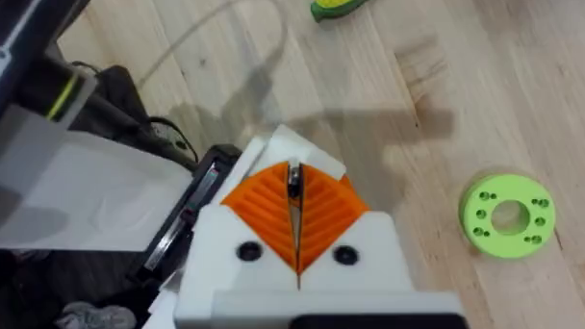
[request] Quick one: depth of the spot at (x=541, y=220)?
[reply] Along the camera's viewing axis, the spot at (x=541, y=220) is 14.5 inches out.
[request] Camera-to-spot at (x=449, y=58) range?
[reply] The spot at (x=449, y=58) sits 14.7 inches from the camera.
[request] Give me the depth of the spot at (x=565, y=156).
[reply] The range from the camera to the spot at (x=565, y=156) is 14.6 inches.
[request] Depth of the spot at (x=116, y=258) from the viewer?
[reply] From where the picture was taken, the spot at (x=116, y=258) is about 55.9 inches away.
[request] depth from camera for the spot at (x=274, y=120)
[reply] The z-distance from the camera to the spot at (x=274, y=120) is 15.8 inches.
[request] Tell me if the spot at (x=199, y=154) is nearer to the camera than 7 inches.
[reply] No
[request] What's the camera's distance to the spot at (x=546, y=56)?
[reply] The depth at the spot at (x=546, y=56) is 14.2 inches.
